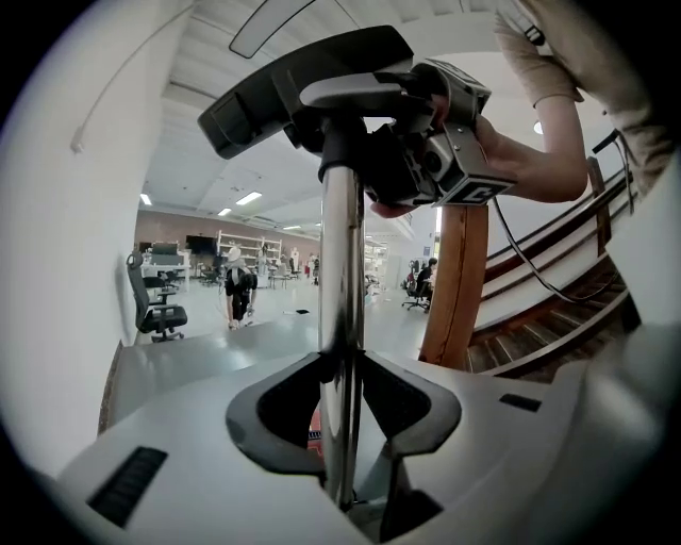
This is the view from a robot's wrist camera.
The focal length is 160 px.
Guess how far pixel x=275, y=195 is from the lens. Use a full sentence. Pixel x=275, y=195 lies at roughly 150.2 inches from the camera.
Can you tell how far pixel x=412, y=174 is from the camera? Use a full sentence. Pixel x=412, y=174 lies at roughly 5.3 inches from the camera.
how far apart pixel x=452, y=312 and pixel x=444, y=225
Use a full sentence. Pixel x=452, y=312 and pixel x=444, y=225 sit about 11.3 inches from each other.
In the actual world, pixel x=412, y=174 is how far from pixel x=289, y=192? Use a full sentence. In the real scene, pixel x=412, y=174 and pixel x=289, y=192 are separated by 168.5 inches, point to point.
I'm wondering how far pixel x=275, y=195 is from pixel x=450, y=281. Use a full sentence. The straight-line distance between pixel x=450, y=281 and pixel x=275, y=195 is 176.9 inches.
